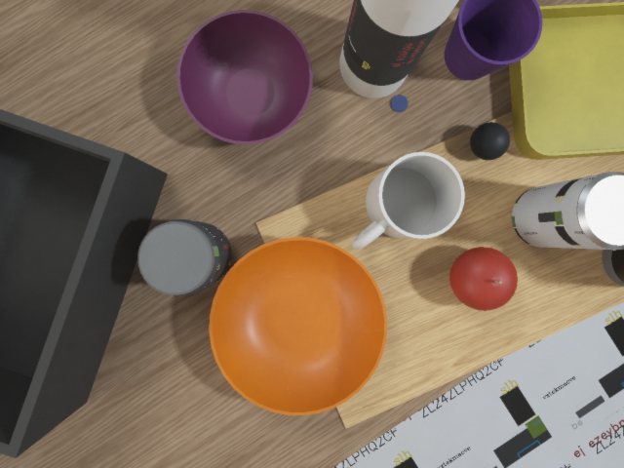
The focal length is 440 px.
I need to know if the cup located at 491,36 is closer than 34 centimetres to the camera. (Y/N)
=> N
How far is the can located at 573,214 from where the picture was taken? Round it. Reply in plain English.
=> The distance from the camera to the can located at 573,214 is 38 centimetres.
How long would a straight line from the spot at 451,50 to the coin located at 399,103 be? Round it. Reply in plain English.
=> Going straight from the spot at 451,50 to the coin located at 399,103 covers 7 centimetres.
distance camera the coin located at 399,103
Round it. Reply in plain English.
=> The coin located at 399,103 appears at a camera distance of 49 centimetres.
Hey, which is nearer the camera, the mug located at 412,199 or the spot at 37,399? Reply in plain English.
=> Of the mug located at 412,199 and the spot at 37,399, the lower depth value goes to the spot at 37,399.
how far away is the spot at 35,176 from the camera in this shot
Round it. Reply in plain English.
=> From the viewpoint of this photo, the spot at 35,176 is 47 centimetres away.
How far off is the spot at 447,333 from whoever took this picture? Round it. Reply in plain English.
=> The image puts the spot at 447,333 at a depth of 49 centimetres.
